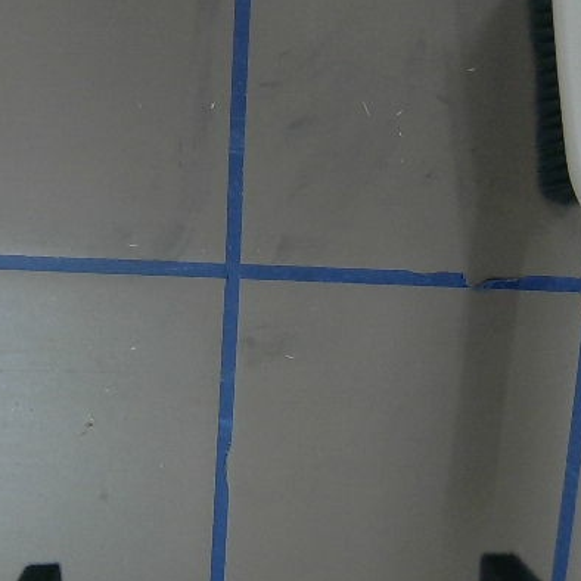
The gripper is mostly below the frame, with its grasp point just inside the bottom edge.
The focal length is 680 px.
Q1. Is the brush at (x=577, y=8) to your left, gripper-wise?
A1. no

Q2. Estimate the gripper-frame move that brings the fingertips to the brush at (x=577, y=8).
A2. right by 0.186 meters, up by 0.212 meters, forward by 0.242 meters

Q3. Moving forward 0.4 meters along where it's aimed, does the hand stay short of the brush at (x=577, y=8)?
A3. no

